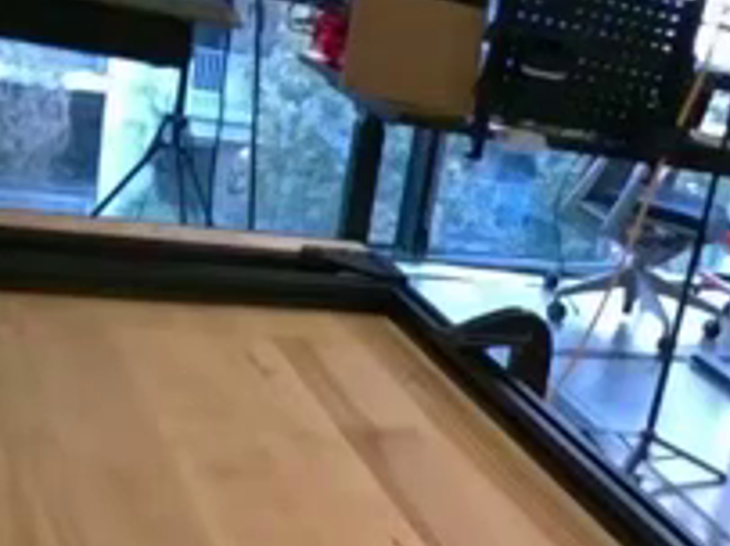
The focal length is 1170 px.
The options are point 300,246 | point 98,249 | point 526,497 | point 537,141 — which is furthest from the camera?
point 537,141

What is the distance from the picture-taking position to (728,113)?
118.69 inches

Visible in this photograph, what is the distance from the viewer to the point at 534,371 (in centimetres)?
75.8

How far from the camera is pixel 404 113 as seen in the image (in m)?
2.570

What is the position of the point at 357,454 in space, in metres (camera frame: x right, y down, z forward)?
(-0.002, 0.091, 0.594)

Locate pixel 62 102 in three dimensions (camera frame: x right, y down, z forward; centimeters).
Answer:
(-84.1, -47.9, 376.2)

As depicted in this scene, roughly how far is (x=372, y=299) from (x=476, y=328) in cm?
11.2

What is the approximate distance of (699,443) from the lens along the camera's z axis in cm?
312.7

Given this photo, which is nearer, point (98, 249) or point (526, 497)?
point (526, 497)

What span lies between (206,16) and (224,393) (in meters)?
0.600

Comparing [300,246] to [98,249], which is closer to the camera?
[98,249]

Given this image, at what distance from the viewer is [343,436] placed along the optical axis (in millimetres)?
616

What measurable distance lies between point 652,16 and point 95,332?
2030 millimetres

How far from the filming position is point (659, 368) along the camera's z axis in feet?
11.531

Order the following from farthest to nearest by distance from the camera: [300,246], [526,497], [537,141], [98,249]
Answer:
1. [537,141]
2. [300,246]
3. [98,249]
4. [526,497]

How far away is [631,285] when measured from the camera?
4.061 metres

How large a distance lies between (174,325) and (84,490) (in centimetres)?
22.5

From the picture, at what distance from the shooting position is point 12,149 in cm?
376.7

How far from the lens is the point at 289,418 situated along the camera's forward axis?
0.627 meters

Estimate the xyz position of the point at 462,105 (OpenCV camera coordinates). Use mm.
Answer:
(215, -351, 2547)

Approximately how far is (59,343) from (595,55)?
198.2cm

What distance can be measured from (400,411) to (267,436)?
3.53 inches

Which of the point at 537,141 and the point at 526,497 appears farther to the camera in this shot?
the point at 537,141
